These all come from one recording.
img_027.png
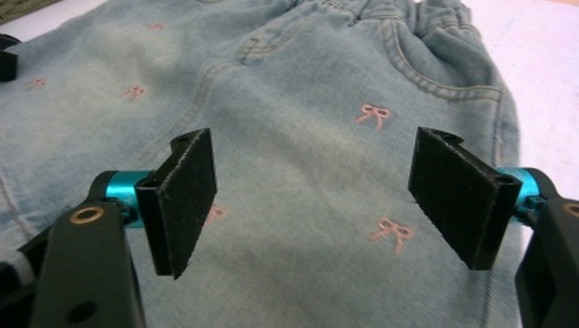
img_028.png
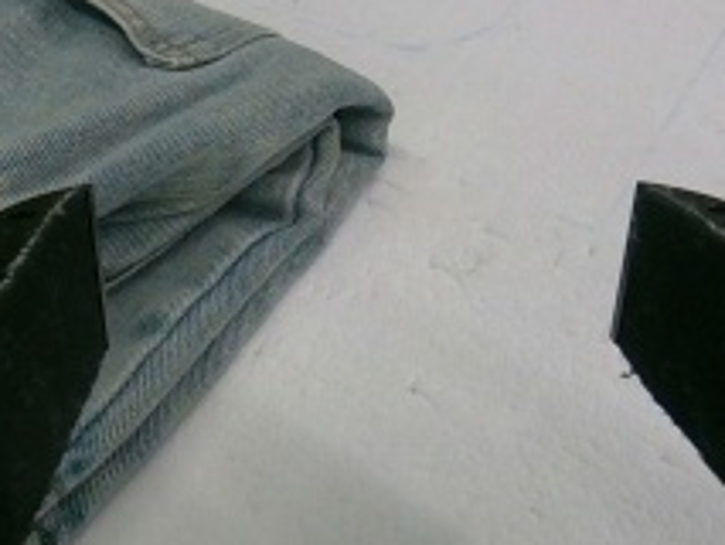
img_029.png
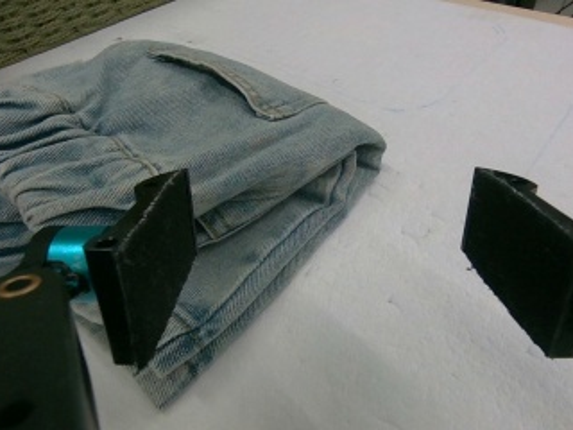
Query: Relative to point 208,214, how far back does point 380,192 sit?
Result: 3.8 cm.
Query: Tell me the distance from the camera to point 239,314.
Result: 15.2 cm.
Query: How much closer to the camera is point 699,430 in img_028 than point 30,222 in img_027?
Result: 6.9 cm.
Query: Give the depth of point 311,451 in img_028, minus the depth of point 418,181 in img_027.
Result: 4.7 cm.
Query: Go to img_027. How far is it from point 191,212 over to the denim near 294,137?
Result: 9.2 cm.
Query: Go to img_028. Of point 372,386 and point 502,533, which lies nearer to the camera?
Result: Point 502,533.
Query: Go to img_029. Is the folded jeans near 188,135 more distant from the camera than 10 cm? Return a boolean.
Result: True
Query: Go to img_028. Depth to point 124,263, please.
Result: 17.1 cm.
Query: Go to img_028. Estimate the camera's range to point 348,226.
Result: 20.7 cm.
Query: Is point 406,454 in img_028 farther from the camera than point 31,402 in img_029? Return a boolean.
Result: True
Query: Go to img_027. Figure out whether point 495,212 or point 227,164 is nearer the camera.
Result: Point 495,212.
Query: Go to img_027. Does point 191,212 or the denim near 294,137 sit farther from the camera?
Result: The denim near 294,137.
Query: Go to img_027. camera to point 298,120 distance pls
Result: 17.4 cm.
